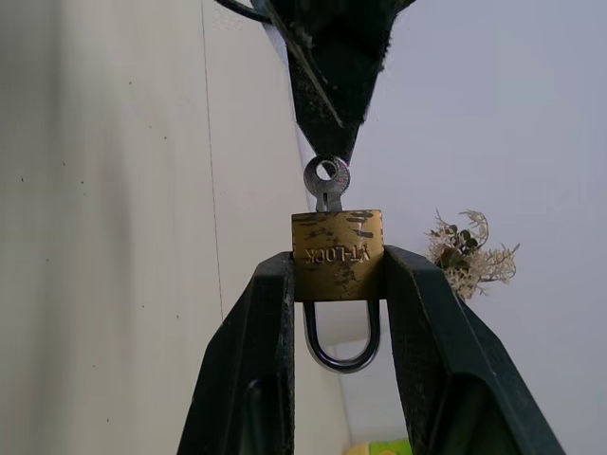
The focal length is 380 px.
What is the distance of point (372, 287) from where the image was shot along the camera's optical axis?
3.76 inches

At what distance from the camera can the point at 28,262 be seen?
156 millimetres

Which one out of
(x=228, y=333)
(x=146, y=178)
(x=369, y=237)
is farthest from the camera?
(x=146, y=178)

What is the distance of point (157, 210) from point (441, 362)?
22.9 cm

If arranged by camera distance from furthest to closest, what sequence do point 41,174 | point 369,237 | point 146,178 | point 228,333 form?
point 146,178, point 41,174, point 369,237, point 228,333

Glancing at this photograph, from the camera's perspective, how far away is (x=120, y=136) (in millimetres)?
235

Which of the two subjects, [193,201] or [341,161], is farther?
[193,201]

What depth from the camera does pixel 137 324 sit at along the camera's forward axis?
20.9 centimetres

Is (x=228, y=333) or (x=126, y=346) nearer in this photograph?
(x=228, y=333)

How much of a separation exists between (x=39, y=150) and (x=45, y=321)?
0.264ft

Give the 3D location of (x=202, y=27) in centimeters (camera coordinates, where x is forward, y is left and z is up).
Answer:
(41.5, 10.8, 22.4)

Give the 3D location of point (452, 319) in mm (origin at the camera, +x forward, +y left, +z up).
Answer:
(67, -28, -17)

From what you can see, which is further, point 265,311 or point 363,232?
point 363,232

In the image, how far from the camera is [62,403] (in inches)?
6.07

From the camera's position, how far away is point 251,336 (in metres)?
0.07

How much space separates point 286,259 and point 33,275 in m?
0.13

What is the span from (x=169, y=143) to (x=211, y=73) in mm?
159

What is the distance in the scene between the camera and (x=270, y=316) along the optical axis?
70 mm

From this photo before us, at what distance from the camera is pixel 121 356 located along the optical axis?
192 mm

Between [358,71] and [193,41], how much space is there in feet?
1.18

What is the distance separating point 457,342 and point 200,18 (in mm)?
457

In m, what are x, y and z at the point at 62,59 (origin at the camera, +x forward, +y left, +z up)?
(0.203, 0.130, 0.093)

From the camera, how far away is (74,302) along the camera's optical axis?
0.565 feet
